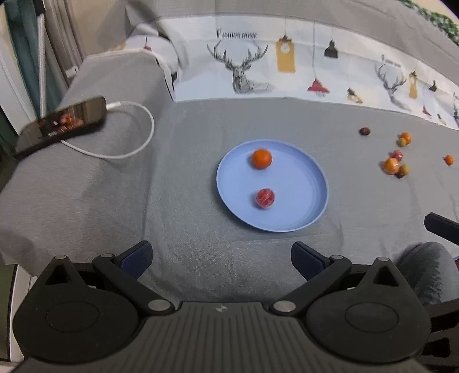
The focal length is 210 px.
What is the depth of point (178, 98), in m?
0.546
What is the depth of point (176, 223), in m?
0.339
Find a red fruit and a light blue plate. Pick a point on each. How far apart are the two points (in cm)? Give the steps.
Red fruit: at (264, 198), depth ≈ 33.8 cm
Light blue plate: at (304, 212), depth ≈ 34.3 cm
Offset across the image ≈ 7.5 cm
Depth offset = 34.3 - 33.8 = 0.5 cm
Distance = √(offset across the image² + depth offset²) = √(7.5² + 0.5²) = 7.5 cm
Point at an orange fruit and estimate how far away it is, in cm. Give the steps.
Position in the image: (261, 157)
Edges: (251, 159), (272, 159)
Span in pixels = 272 - 251 = 21 px
True span ≈ 4.1 cm
Distance from the camera = focal length · true span / span in pixels = 210 · 4.1 / 21 = 41.0 cm
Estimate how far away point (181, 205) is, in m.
0.358
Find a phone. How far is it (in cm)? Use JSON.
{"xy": [63, 123], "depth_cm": 23.2}
